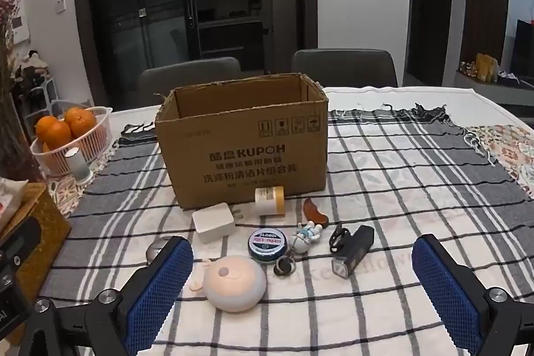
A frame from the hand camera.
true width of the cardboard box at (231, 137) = 22.6 centimeters
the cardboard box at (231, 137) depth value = 34.4 centimeters
